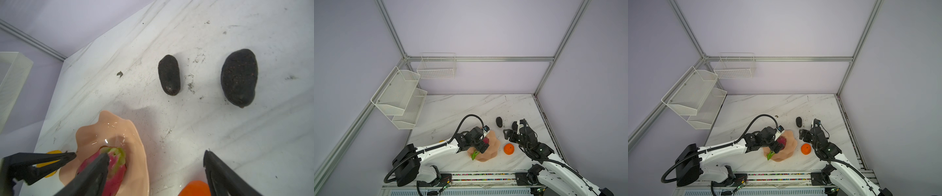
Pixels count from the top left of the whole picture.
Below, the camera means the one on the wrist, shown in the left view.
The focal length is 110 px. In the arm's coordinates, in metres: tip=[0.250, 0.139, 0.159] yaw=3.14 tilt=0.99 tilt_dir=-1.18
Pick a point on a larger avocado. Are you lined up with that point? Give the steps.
Larger avocado: at (239, 77)
Where the gripper would land if lowered vertically: (192, 151)
Gap right in the image ≈ 0.096 m
Gap up in the image ≈ 0.099 m
Image right, in the arm's axes = (cos(yaw), sin(yaw)) = (cos(3.14), sin(3.14)) = (-1.000, 0.002)
Image up, in the arm's axes = (-sin(yaw), cos(yaw)) = (-0.002, -1.000)
Move = gap right × image right + gap up × image up = 0.096 × (-1.000, 0.002) + 0.099 × (-0.002, -1.000) = (-0.096, -0.099) m
Target = tip + move = (0.250, 0.139) + (-0.096, -0.099) = (0.154, 0.040) m
Distance to move = √((-0.096)² + (-0.099)²) = 0.138 m
Lined up (within 0.02 m)? 0.138 ≥ 0.02, so no
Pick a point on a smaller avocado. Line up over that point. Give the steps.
Smaller avocado: at (169, 74)
Where the gripper would land if lowered vertically: (192, 151)
Gap right in the image ≈ -0.019 m
Gap up in the image ≈ 0.142 m
Image right, in the arm's axes = (cos(yaw), sin(yaw)) = (cos(3.14), sin(3.14)) = (-1.000, 0.002)
Image up, in the arm's axes = (-sin(yaw), cos(yaw)) = (-0.002, -1.000)
Move = gap right × image right + gap up × image up = -0.019 × (-1.000, 0.002) + 0.142 × (-0.002, -1.000) = (0.019, -0.142) m
Target = tip + move = (0.250, 0.139) + (0.019, -0.142) = (0.269, -0.003) m
Distance to move = √(0.019² + (-0.142)²) = 0.143 m
Lined up to begin with (within 0.02 m)? 0.143 ≥ 0.02, so no
